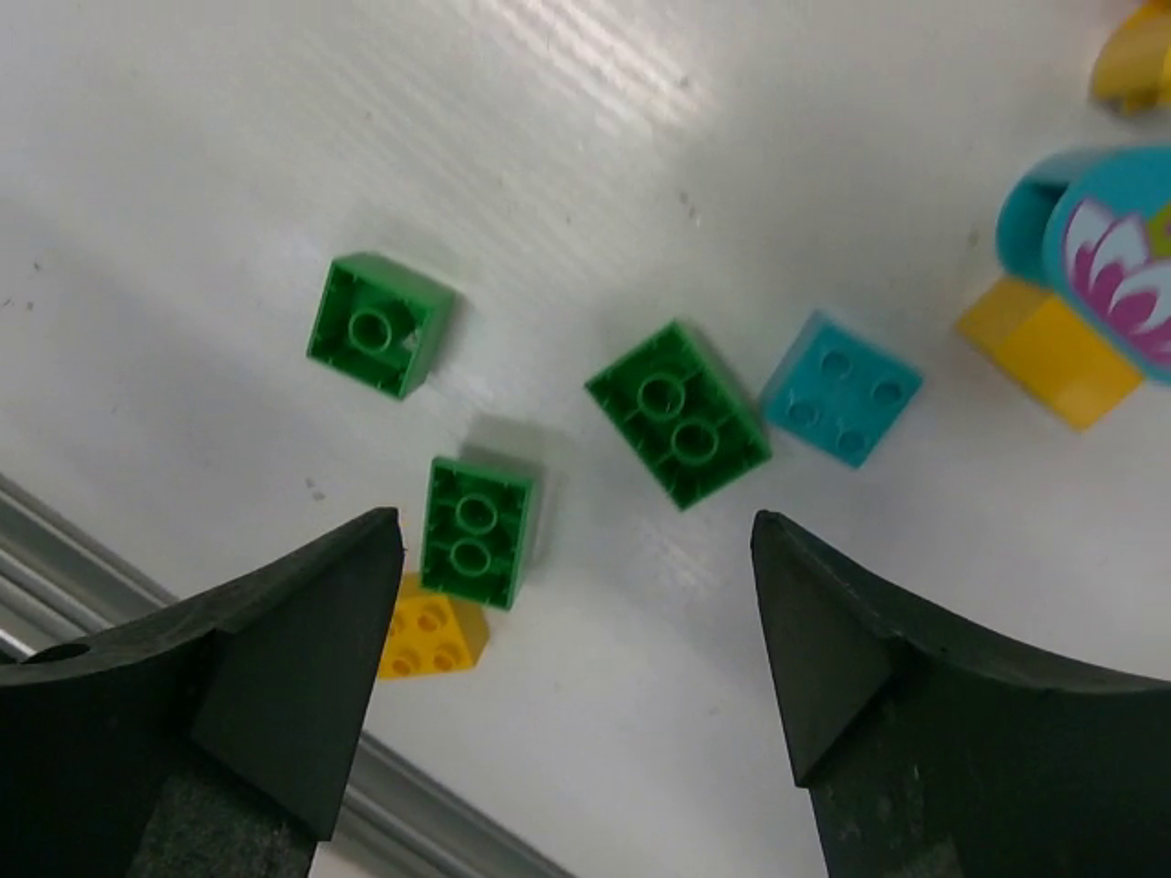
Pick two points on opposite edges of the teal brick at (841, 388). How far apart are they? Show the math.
True size ≈ 3.1 cm
Endpoints: (807, 444), (868, 344)
Size in pixels = sqrt((868 - 807)^2 + (444 - 344)^2) = 117 px
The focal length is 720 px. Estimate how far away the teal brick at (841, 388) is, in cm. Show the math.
Depth = focal length * true size / size in pixels = 720 * 3.1 / 117 = 19.1 cm
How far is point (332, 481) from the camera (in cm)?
25.1
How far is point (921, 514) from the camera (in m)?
0.22
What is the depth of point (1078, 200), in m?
0.16
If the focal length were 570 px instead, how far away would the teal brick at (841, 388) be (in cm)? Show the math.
Depth = focal length * true size / size in pixels = 570 * 3.1 / 117 = 15.1 cm
